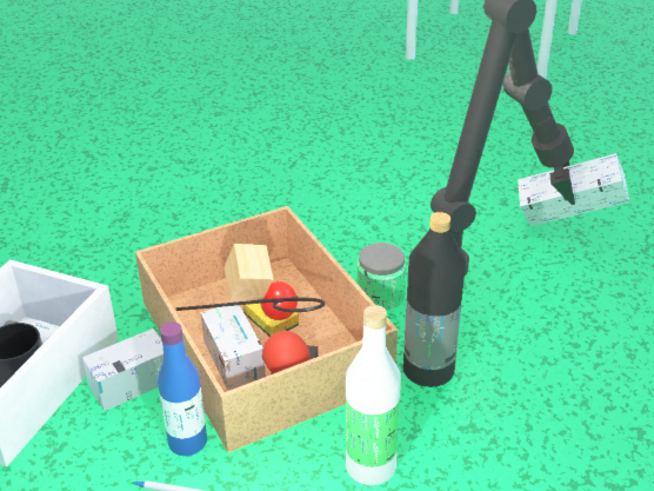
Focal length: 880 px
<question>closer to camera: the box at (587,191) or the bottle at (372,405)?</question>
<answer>The bottle.</answer>
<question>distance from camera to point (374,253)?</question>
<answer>1.59 metres.</answer>
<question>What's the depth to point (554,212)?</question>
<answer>1.75 metres.</answer>
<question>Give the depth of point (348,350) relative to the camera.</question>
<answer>1.36 metres.</answer>
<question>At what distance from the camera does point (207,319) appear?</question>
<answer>1.49 metres.</answer>
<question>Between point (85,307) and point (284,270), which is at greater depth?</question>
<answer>Point (284,270).</answer>
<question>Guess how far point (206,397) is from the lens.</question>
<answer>1.38 metres.</answer>
